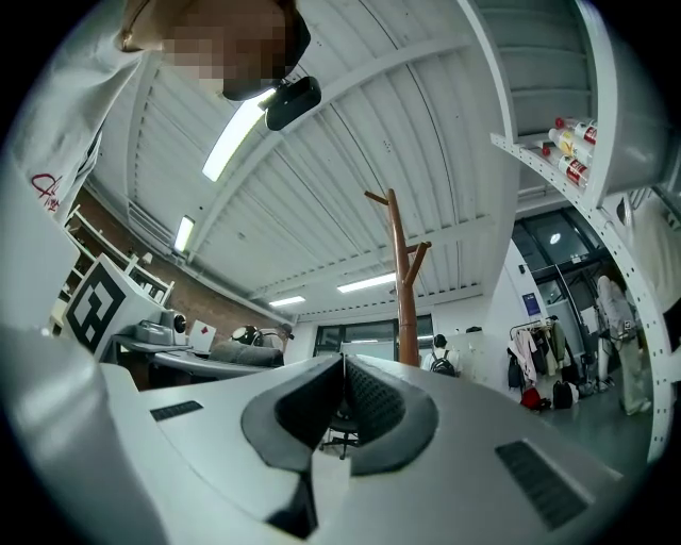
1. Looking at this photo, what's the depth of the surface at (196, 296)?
Approx. 10.8 feet
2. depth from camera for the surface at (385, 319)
Approx. 13.2 feet
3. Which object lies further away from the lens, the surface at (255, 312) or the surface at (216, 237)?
The surface at (255, 312)
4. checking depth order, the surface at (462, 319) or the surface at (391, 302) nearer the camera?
The surface at (462, 319)
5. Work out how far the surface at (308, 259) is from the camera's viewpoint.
Approx. 9.3 feet
